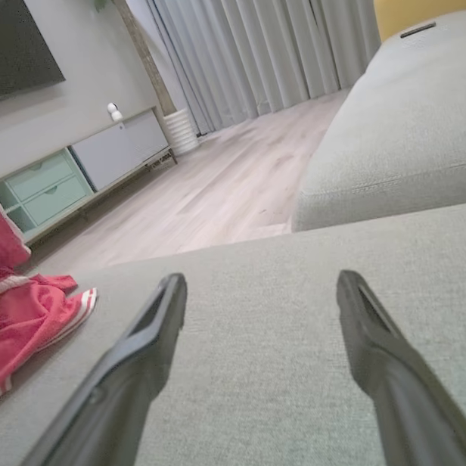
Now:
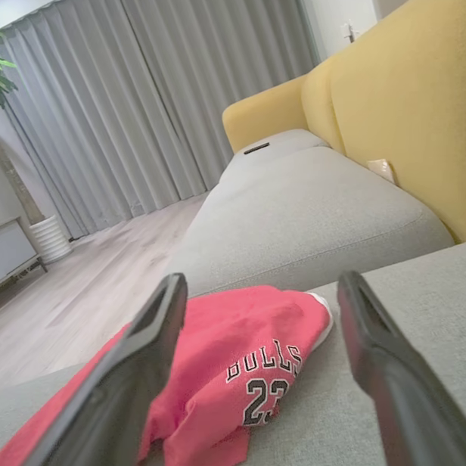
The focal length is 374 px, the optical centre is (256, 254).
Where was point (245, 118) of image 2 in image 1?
out of view
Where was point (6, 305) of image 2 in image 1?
[141, 190]
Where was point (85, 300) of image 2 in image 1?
[211, 193]
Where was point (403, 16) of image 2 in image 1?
out of view
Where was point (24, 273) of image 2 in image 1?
[157, 163]
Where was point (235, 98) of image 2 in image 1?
out of view
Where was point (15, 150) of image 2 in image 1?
[152, 37]
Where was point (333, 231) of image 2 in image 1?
out of view
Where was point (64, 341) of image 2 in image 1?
[192, 228]
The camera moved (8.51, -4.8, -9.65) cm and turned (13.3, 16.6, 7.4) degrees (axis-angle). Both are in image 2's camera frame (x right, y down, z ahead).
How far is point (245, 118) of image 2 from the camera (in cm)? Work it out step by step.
Match in image 1: out of view, so can't triangulate
Depth ≈ 281.3 cm
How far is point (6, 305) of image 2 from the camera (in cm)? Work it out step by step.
Match in image 1: (141, 190)
Lens distortion: small
Corrected for the turn = (141, 190) rotated by (-13.3, -16.6, -7.4) degrees = (5, 300)
Disparity in y = 300 − 305 = -5 px, too small to triangulate
Depth ≈ 251.3 cm
